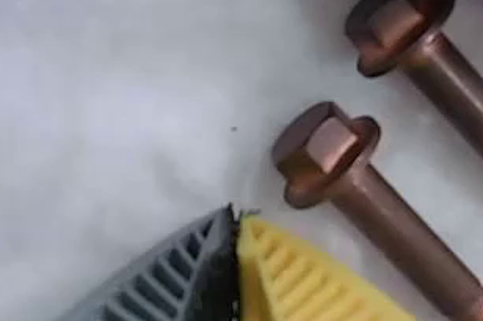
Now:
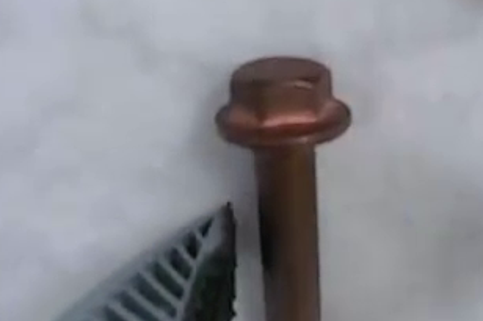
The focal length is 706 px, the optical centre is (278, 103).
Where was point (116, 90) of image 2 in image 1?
hidden
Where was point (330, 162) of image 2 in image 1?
out of view
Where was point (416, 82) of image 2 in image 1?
hidden
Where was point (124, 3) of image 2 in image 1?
[120, 220]
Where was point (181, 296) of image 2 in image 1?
on the gripper
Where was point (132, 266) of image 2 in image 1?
on the gripper
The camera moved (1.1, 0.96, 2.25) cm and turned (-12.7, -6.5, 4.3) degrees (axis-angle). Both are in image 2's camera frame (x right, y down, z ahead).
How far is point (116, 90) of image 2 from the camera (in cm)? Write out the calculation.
In image 1: hidden, so can't triangulate
Depth ~ 11.6 cm
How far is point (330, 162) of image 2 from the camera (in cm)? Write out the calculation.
In image 1: out of view, so can't triangulate
Depth ~ 12.1 cm
